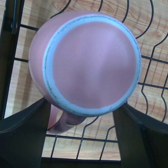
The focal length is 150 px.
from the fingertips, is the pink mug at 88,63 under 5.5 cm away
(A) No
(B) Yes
(A)
